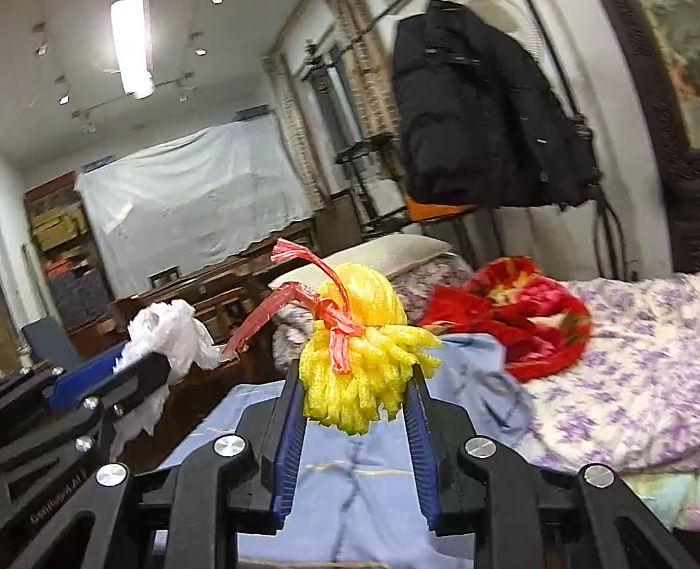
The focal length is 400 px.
Query: Let me know the depth of the white bag at (168, 336). Tell me briefly.
Result: Approximately 18cm.
Query: So how far away from us is pixel (294, 515) in this picture? Tell me briefly.
Result: 41cm from the camera.
Query: Is pixel (617, 48) further away from the camera than pixel (422, 447)?
Result: Yes.
Query: how far away is pixel (615, 163) from the camera in this shot
Tell me briefly.
Result: It's roughly 121cm from the lens.
